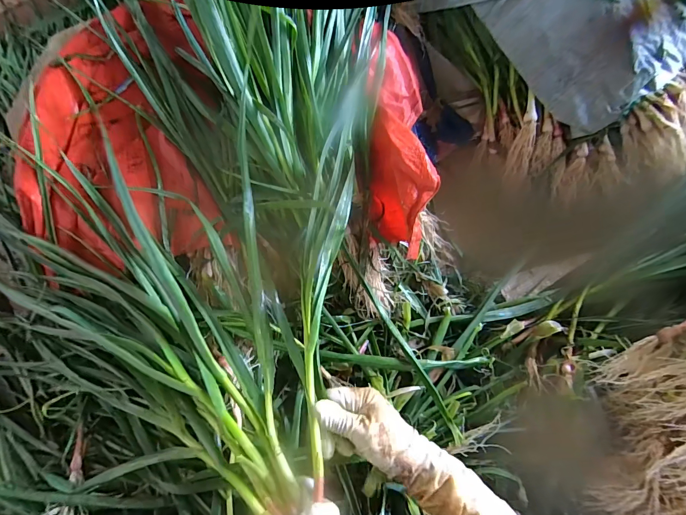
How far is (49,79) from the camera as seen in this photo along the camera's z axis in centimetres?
50.2

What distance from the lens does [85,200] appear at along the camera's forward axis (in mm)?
493

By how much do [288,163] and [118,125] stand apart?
254 millimetres

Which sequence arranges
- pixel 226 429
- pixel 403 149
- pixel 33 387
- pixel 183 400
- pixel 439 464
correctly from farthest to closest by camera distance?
pixel 33 387
pixel 403 149
pixel 183 400
pixel 226 429
pixel 439 464

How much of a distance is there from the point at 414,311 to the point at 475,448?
0.186 metres

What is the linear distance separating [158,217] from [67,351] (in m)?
0.232

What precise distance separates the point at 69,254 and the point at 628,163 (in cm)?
83.1

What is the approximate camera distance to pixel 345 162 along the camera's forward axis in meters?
0.492

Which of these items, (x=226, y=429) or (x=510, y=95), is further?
(x=510, y=95)

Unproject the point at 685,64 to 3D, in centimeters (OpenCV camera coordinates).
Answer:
(50.9, -28.7, 53.2)

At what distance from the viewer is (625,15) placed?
19.62 inches

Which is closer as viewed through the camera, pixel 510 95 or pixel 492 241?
pixel 510 95

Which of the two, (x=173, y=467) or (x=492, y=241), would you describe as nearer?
(x=173, y=467)

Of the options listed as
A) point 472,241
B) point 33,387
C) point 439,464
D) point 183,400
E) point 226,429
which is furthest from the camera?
point 472,241

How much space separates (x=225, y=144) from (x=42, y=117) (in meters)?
0.247

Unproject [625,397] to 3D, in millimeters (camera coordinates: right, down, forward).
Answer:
(350, 173, 443)

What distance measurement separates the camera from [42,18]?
0.671 meters

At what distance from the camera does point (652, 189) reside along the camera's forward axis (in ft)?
1.744

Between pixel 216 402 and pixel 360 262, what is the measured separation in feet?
0.787

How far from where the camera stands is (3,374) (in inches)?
22.53

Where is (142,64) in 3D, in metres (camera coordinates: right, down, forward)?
(-0.281, -0.270, 0.502)

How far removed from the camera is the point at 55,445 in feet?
1.640

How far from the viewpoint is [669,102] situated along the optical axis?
0.513m
